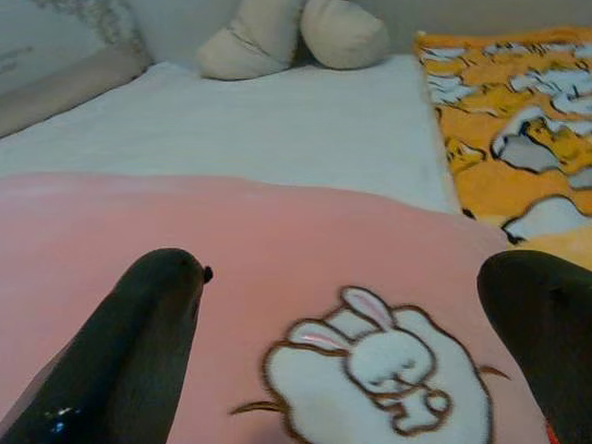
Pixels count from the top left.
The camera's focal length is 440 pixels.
Between the point at (258,100) and the point at (422,316), the object deeper in the scene is the point at (258,100).
In camera coordinates, the point at (218,87) has a depth of 101.8 cm.
The real-world distance between the point at (258,100) and the point at (265,152) is approximately 26.1 cm.
